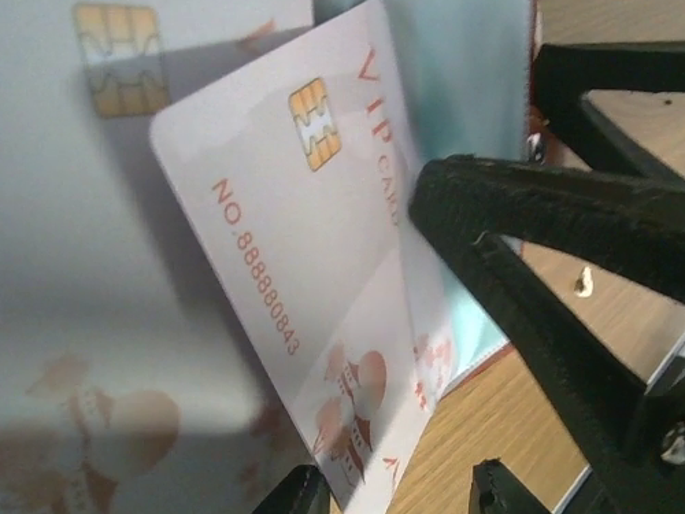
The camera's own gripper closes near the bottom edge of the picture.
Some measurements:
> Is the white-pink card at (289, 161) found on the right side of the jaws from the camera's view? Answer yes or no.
No.
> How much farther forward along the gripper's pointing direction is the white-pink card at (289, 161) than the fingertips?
Roughly 0.8 cm.
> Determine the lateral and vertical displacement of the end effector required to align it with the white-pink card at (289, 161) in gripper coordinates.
Left 1.6 cm; up 5.7 cm.
